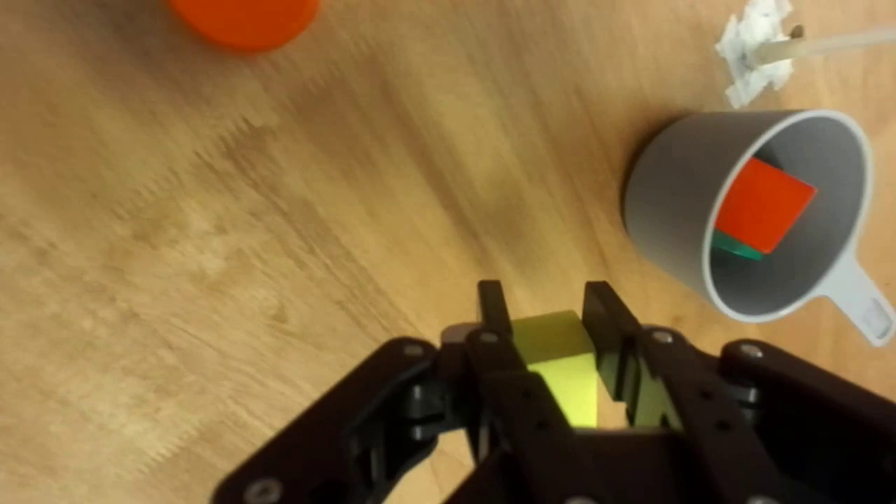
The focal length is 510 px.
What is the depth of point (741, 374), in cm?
11.5
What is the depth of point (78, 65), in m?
0.151
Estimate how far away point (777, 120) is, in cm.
18.5
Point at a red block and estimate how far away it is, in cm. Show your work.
Position in the image: (770, 197)
Endpoints: (743, 243), (783, 171)
Size in pixels = √((783 - 743)² + (243 - 171)²) = 82 px
Physical size ≈ 2.9 cm
Distance = focal length · physical size / size in pixels = 510 · 2.9 / 82 = 18.0 cm
